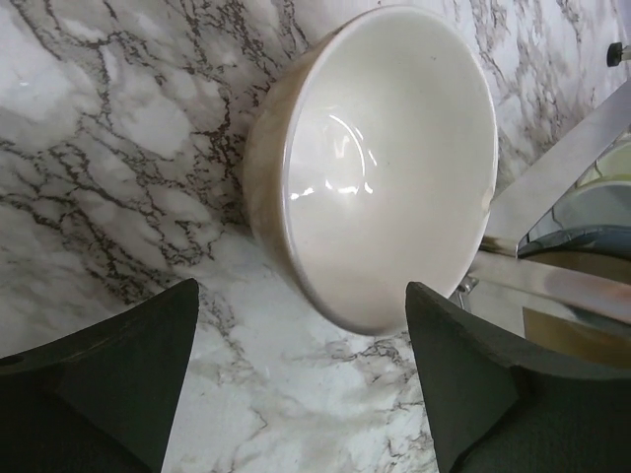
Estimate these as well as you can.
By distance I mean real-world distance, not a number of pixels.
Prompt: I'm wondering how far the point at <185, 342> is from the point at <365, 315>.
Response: about 0.067 meters

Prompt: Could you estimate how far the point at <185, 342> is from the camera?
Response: about 0.135 meters

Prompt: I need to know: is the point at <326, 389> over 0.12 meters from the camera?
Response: yes

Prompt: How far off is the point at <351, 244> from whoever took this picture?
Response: about 0.191 meters

